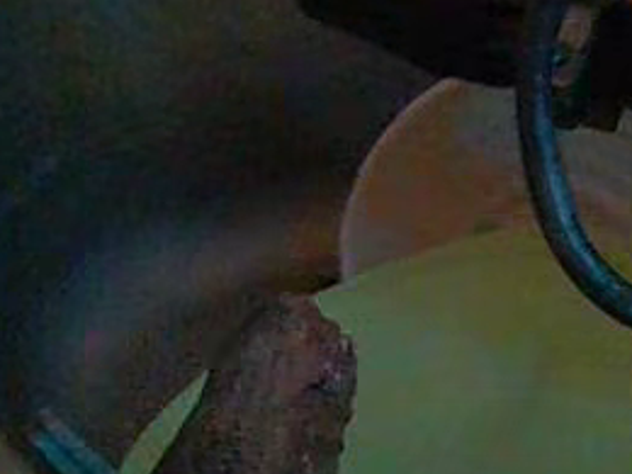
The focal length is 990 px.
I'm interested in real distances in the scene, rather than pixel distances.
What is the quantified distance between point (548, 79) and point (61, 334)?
27.5 centimetres

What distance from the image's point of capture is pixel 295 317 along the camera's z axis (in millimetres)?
96

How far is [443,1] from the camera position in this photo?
8.73 inches

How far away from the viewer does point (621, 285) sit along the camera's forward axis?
16.2 cm

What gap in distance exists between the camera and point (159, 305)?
421mm

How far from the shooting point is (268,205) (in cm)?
46.0

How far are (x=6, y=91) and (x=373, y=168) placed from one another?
0.441 feet

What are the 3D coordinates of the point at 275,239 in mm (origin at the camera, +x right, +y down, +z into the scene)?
(-17, 3, 454)

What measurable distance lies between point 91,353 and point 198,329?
45mm

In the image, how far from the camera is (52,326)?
1.282 ft

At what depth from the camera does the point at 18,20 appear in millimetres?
369

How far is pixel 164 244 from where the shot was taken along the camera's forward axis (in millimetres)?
435

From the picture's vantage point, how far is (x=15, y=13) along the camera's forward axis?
36.7cm

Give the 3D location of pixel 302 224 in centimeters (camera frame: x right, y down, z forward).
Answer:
(-0.5, -0.4, 46.0)

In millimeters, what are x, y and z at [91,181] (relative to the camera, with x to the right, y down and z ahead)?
(-89, -21, 409)
